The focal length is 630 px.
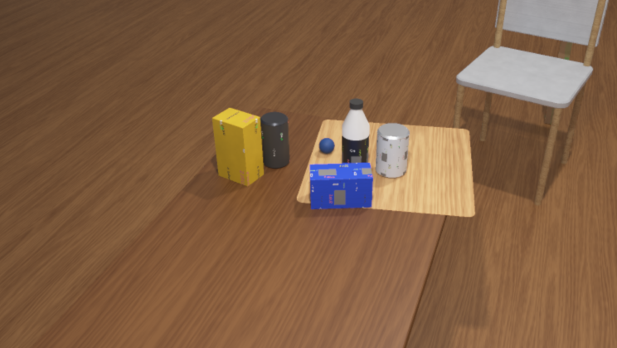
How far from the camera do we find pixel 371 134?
165.2 cm

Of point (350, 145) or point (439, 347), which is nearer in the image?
point (350, 145)

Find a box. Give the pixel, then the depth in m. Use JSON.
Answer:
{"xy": [238, 146], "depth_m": 1.411}

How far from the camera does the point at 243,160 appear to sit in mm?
1423

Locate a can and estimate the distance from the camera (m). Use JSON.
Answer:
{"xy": [274, 139], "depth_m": 1.474}

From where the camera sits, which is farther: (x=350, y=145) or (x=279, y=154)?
(x=279, y=154)

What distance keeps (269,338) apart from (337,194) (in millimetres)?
395

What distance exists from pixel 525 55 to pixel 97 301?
2111 millimetres

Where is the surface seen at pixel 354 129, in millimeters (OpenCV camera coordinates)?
(100, -98, 1380)

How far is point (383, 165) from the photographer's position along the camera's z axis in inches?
57.48

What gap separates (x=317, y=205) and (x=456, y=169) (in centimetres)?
36.7

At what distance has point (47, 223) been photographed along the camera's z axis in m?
2.485

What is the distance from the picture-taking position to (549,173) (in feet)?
8.934

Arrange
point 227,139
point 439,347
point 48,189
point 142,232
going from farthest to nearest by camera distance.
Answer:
point 48,189, point 439,347, point 227,139, point 142,232

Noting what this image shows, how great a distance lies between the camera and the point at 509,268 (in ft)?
7.234

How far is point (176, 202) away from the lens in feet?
4.625

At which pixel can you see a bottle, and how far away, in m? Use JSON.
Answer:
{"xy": [355, 134], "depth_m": 1.384}

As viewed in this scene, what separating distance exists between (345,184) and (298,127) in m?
0.394

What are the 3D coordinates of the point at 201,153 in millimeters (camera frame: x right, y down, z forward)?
(-492, -95, 2921)

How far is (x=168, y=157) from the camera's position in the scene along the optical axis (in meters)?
2.895
